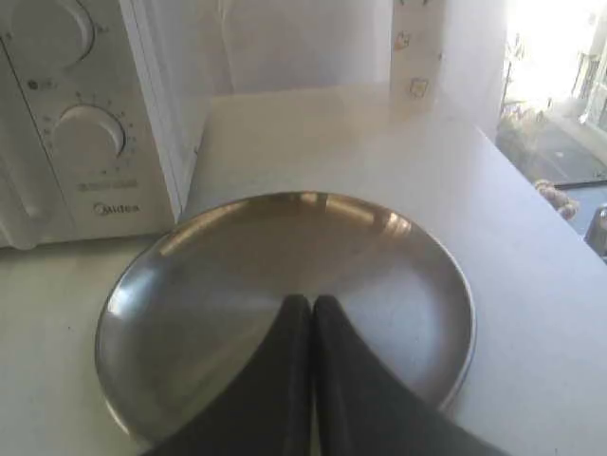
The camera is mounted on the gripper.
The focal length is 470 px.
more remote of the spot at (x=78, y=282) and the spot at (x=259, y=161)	spot at (x=259, y=161)
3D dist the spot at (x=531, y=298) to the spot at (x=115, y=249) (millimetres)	295
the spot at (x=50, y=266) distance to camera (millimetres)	342
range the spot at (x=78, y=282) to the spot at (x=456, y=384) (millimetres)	252
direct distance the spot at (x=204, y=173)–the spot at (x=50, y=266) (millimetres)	164
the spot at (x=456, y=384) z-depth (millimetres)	238
